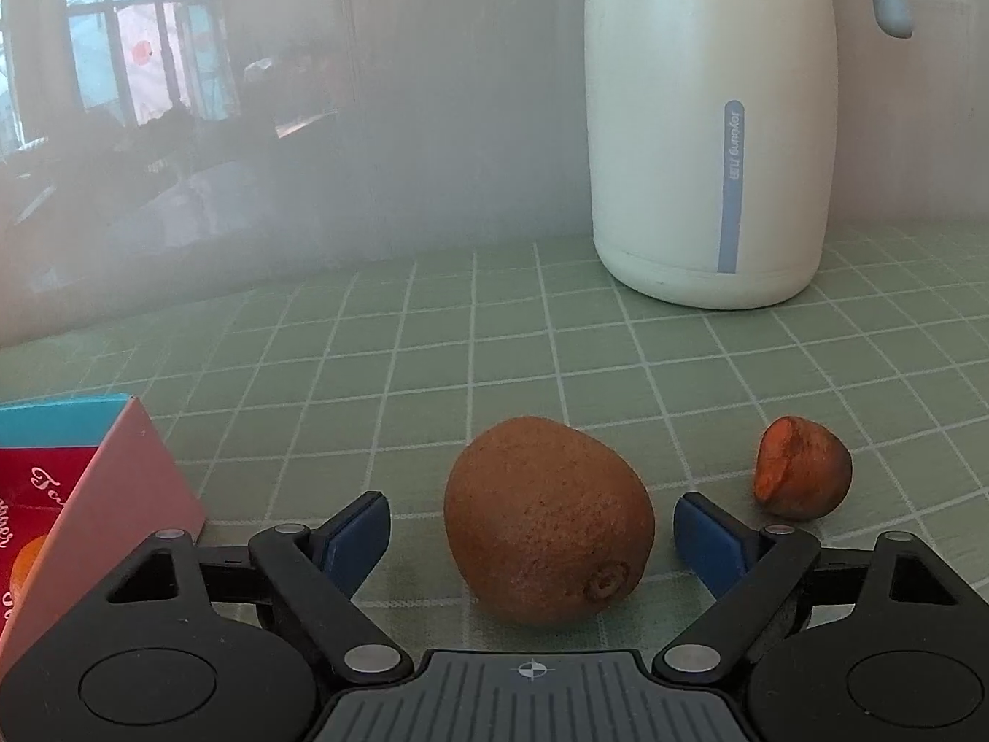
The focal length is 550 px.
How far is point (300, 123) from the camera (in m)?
0.297
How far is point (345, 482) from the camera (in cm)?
18.1
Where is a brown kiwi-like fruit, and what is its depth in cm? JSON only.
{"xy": [547, 516], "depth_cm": 11.5}
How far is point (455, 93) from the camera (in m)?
0.296
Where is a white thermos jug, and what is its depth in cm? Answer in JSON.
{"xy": [709, 2], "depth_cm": 17.3}
